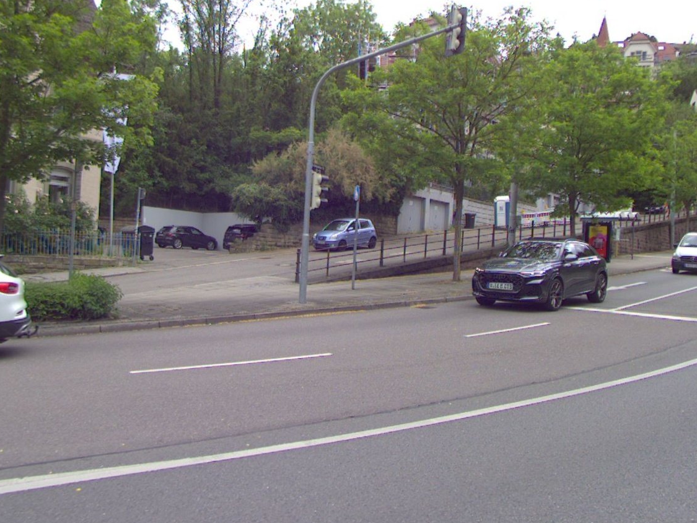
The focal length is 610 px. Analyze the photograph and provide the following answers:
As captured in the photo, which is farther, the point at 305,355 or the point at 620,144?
the point at 620,144

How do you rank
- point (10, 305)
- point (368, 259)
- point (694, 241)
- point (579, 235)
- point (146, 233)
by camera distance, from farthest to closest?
point (579, 235), point (694, 241), point (146, 233), point (368, 259), point (10, 305)

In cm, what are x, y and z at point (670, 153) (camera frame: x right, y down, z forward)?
(2419, -788, 4881)

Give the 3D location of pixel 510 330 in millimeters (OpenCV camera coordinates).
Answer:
(2897, 1201, 11438)

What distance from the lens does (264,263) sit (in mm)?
22870

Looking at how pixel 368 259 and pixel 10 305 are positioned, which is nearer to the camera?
pixel 10 305

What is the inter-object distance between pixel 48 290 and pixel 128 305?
4991 mm

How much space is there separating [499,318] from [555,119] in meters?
15.6

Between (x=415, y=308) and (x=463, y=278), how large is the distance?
20.6 feet

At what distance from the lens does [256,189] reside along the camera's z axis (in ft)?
95.5

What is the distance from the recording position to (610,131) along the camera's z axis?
27.6 meters

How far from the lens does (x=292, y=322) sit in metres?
12.2

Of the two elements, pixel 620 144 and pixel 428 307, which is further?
pixel 620 144

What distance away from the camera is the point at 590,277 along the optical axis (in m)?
17.7

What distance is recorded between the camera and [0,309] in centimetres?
842

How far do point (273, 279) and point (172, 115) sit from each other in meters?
25.1

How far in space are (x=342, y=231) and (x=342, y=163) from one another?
172 inches

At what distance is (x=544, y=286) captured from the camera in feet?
50.5

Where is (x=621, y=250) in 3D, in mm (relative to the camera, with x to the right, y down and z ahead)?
(17691, -729, 41941)

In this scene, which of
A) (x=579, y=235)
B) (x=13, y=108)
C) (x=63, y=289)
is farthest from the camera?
(x=579, y=235)

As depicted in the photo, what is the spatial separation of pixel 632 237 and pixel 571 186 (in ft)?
62.1

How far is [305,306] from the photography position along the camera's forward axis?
1427 centimetres

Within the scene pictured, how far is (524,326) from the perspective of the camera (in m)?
12.0
